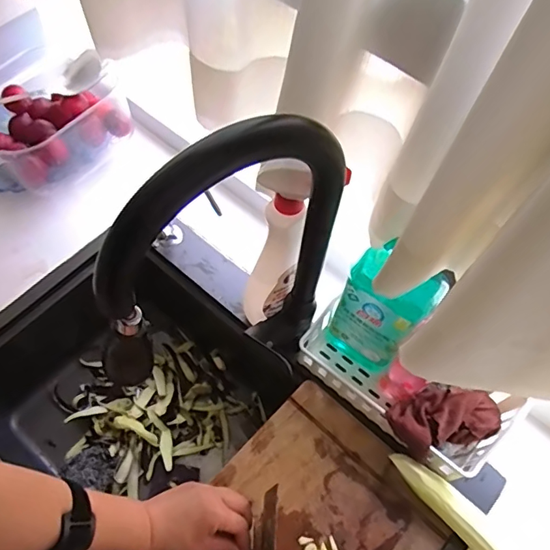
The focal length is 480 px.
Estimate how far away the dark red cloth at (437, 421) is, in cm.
59.2
